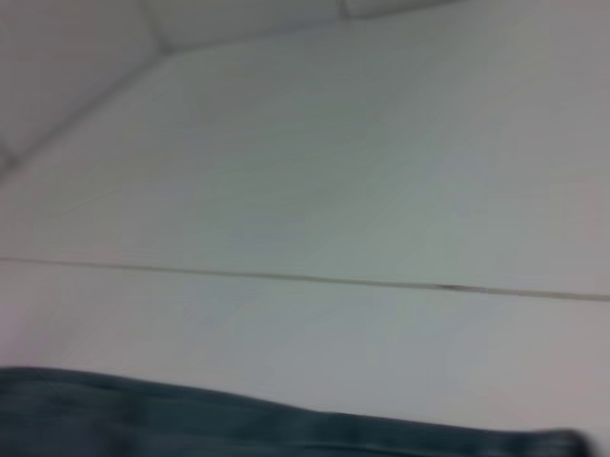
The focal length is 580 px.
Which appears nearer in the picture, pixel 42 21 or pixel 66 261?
pixel 66 261

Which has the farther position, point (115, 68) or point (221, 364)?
point (115, 68)

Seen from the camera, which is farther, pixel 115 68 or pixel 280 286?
pixel 115 68

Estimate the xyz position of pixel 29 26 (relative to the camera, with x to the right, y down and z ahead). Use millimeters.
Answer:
(-419, -303, 864)

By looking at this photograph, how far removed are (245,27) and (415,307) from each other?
0.762 meters

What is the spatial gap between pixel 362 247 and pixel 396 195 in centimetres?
7.1

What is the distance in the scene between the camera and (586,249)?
15.25 inches

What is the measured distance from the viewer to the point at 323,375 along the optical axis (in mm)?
375

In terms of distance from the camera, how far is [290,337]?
0.414 metres

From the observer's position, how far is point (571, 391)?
12.16 inches

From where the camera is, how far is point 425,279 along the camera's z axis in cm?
41.3

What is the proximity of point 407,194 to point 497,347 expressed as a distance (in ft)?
0.630

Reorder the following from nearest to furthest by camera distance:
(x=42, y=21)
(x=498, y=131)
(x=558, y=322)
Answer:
(x=558, y=322) < (x=498, y=131) < (x=42, y=21)

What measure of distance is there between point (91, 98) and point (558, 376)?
2.878 ft

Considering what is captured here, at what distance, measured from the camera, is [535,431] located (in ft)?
0.973

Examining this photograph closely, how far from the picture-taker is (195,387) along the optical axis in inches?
15.76

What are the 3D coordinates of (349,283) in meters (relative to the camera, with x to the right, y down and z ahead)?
(0.029, 0.041, 0.440)

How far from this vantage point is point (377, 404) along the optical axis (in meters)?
0.342

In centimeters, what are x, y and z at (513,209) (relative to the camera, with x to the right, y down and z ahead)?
(15.4, -1.5, 44.4)

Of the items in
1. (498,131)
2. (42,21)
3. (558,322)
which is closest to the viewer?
(558,322)

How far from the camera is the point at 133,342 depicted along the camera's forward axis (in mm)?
481

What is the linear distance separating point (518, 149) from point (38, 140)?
0.733 meters

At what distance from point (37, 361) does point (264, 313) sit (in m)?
0.215
